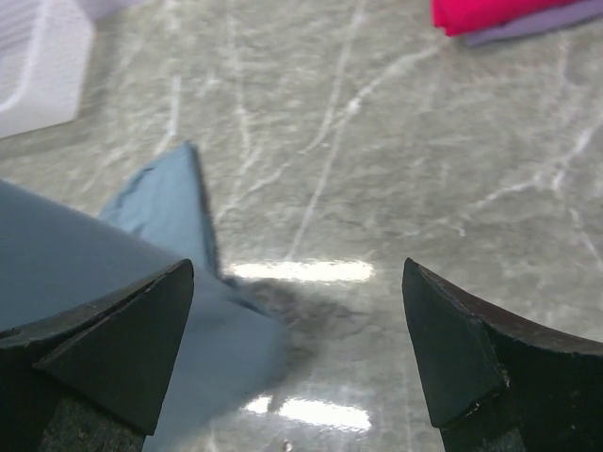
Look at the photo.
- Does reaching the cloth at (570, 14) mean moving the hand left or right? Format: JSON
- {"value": "right"}
